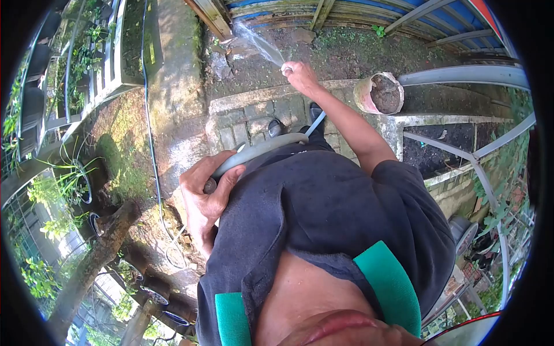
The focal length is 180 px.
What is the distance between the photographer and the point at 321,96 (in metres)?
0.380

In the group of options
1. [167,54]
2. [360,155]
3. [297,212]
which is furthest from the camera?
[167,54]

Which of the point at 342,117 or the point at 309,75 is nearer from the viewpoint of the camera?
the point at 342,117

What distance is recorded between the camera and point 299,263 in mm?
155

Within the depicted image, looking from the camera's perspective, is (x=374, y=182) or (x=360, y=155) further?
(x=360, y=155)

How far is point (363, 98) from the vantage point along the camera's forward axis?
981mm

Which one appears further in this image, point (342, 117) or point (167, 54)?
point (167, 54)

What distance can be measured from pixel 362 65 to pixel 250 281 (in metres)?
1.518

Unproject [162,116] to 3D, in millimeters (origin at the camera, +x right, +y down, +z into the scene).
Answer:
(-862, -423, 1176)

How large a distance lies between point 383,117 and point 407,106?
1.307ft

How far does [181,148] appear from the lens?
51.39 inches

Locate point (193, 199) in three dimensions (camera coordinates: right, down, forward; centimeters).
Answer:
(-10.4, 4.0, 22.0)

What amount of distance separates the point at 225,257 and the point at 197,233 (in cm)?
7.5

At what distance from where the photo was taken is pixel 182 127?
4.136 ft

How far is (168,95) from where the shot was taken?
43.87 inches

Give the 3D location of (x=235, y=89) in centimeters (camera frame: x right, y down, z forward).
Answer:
(-25.2, -57.4, 116.3)

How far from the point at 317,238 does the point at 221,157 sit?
6.40 inches

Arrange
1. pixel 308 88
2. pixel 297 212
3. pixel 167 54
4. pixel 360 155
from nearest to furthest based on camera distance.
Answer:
pixel 297 212, pixel 360 155, pixel 308 88, pixel 167 54

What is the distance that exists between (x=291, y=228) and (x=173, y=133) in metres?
1.412

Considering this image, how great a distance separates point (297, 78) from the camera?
399 millimetres

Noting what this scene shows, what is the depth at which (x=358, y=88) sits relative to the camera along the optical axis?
1.011 metres

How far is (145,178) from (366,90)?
192.6 centimetres

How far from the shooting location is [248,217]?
8.75 inches
